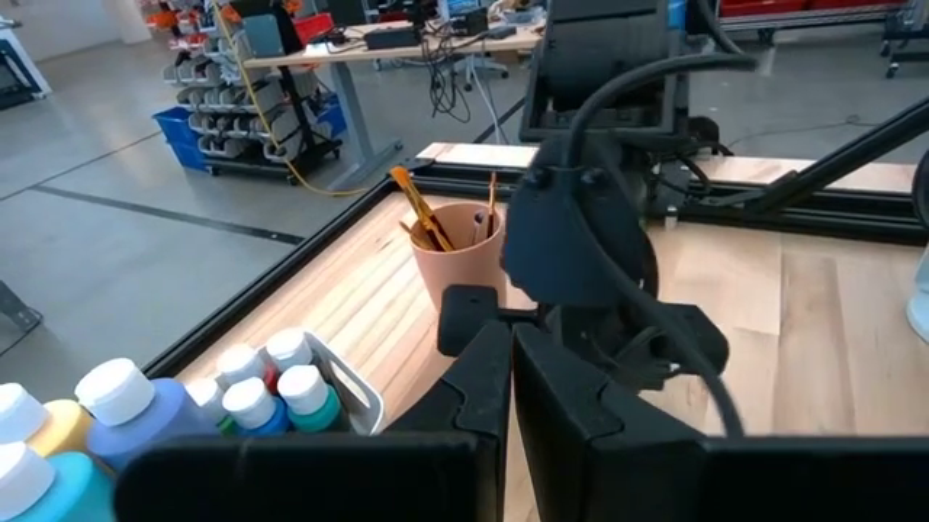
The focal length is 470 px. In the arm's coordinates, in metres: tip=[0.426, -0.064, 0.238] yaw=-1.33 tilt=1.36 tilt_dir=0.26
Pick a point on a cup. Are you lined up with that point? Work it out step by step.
Cup: at (469, 266)
Going straight down, the gripper lands: below the image
Offset right in the image ≈ -0.022 m
Offset up in the image ≈ 0.221 m
Image right, in the arm's axes = (cos(yaw), sin(yaw)) = (cos(-1.33), sin(-1.33)) = (0.238, -0.971)
Image up, in the arm's axes = (-sin(yaw), cos(yaw)) = (0.971, 0.238)
Move = offset right · image right + offset up · image up = -0.022 · (0.238, -0.971) + 0.221 · (0.971, 0.238) = (0.209, 0.074) m
Goal = tip + move = (0.426, -0.064) + (0.209, 0.074) = (0.635, 0.010) m
Distance to move = √(0.209² + 0.074²) = 0.222 m
Lined up (within 0.02 m)? 0.222 ≥ 0.02, so no
